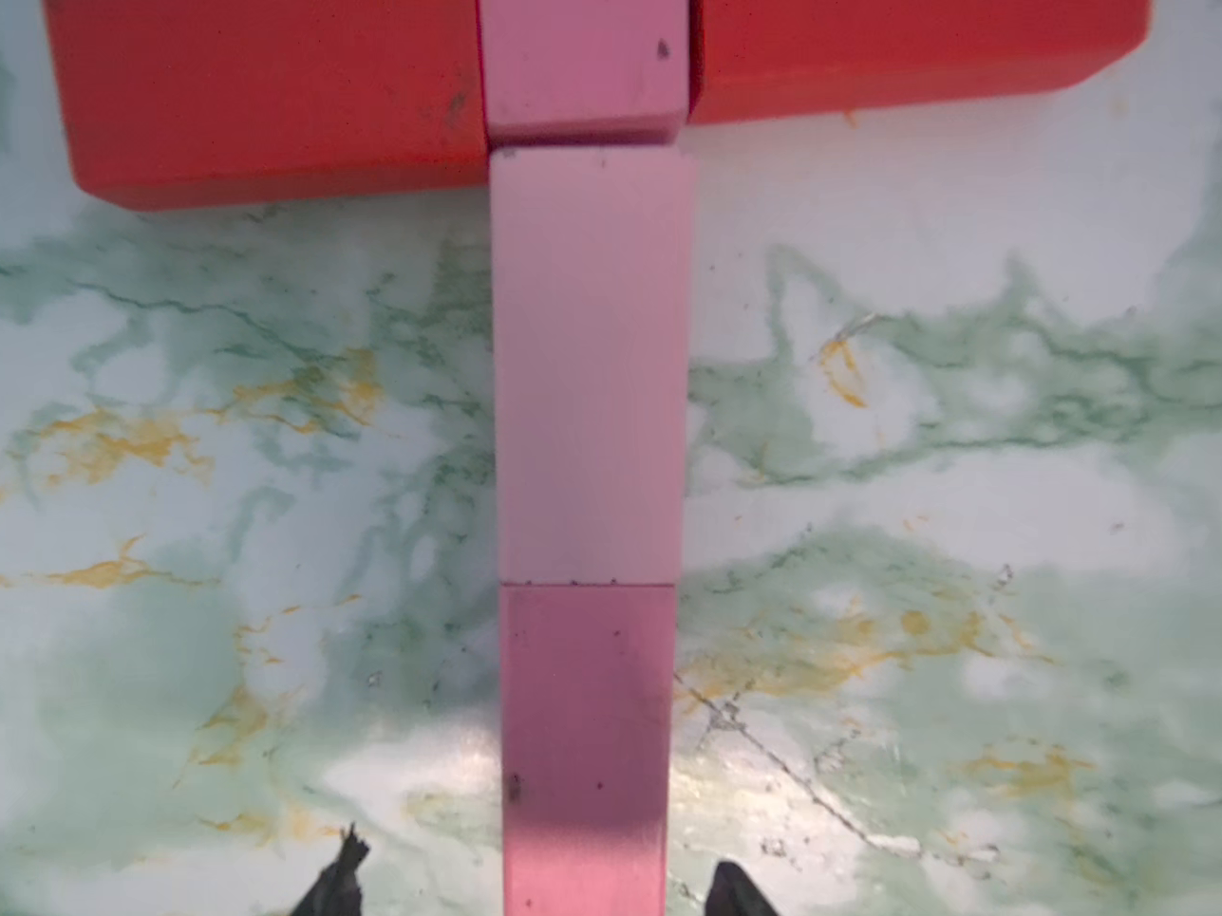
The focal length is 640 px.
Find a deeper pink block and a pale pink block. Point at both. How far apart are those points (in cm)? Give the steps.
Deeper pink block: at (584, 752), depth ~ 10.5 cm
Pale pink block: at (584, 366), depth ~ 9.5 cm
Difference across the image ~ 5.7 cm
Depth difference = 10.5 - 9.5 = 1.0 cm
Distance = sqrt(difference across the image**2 + depth difference**2) = sqrt(5.7**2 + 1.0**2) = 5.8 cm
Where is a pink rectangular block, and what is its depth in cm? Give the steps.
Location: (579, 67)
Edge pixels: (484, 74), (689, 74)
Apparent size = 689 - 484 = 205 px
True size ~ 2.8 cm
Depth = focal length * true size / apparent size = 640 * 2.8 / 205 = 8.7 cm
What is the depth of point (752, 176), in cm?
10.3
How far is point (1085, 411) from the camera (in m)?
0.111
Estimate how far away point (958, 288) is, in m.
0.107
